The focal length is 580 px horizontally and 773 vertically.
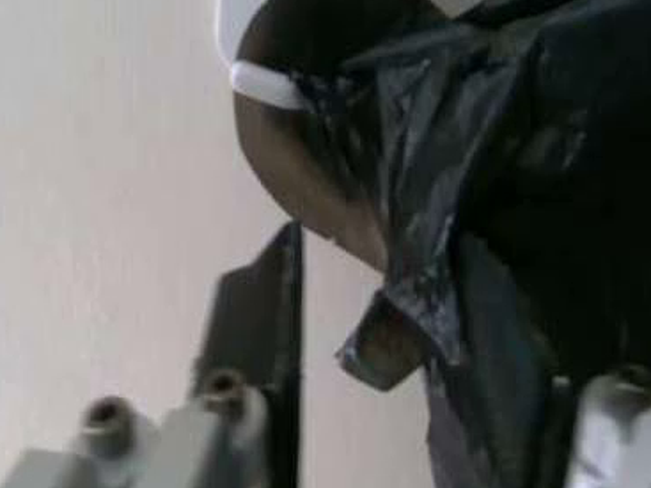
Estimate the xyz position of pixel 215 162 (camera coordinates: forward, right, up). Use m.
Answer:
(0.232, -0.044, 0.025)

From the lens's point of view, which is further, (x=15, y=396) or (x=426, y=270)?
(x=15, y=396)

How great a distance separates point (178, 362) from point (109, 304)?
0.145 ft

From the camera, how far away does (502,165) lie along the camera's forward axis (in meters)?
0.121

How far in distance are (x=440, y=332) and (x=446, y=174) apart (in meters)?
0.025

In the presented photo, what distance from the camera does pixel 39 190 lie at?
0.937 ft

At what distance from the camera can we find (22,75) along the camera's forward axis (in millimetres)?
250

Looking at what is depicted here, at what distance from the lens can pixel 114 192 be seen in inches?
10.40

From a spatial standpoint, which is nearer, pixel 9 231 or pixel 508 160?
pixel 508 160

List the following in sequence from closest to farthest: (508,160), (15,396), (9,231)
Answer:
(508,160) < (9,231) < (15,396)

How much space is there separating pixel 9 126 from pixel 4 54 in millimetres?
31

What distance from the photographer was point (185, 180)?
244 millimetres

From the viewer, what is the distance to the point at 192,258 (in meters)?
0.266

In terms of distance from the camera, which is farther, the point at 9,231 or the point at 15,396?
the point at 15,396

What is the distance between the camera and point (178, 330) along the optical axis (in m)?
0.297

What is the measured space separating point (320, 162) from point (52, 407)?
0.332m

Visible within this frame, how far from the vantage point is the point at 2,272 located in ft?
1.102

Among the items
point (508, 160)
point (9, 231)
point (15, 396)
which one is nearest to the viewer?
point (508, 160)

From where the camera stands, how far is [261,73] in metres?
0.149

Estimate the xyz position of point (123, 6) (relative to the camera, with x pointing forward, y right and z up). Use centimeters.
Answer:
(21.3, -7.5, 6.6)

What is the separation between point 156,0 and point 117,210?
9.1 cm

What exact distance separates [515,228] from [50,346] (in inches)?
12.60

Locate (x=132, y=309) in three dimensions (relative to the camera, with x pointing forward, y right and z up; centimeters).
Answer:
(30.5, -10.3, -2.6)
